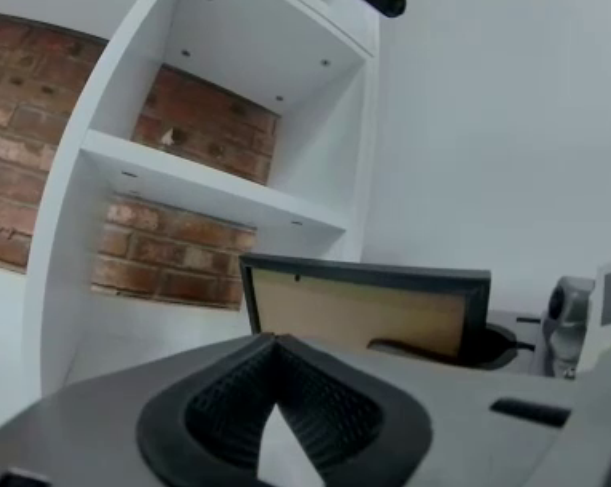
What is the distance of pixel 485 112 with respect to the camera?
1.461 feet

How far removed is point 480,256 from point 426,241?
125 mm

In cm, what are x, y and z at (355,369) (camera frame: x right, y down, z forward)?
(1.8, 4.5, 8.1)

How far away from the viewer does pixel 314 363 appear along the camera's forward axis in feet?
0.283

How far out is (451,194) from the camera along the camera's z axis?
497 millimetres

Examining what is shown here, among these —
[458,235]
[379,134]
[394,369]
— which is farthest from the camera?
[379,134]

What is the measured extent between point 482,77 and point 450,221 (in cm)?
37.2

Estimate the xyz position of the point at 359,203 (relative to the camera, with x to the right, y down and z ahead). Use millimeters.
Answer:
(64, -47, 284)

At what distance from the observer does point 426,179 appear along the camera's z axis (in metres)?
0.553

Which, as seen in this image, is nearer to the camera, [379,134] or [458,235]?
[458,235]

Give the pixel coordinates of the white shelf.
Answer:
(197, 174)

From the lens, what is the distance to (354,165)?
29.9cm

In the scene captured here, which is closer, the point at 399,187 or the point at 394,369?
the point at 394,369

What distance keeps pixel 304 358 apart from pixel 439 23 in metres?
0.962

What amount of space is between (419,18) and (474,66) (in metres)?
0.355

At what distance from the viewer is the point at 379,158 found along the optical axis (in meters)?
0.676

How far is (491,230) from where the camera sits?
42.1cm

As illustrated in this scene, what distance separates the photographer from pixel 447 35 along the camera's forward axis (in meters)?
0.522
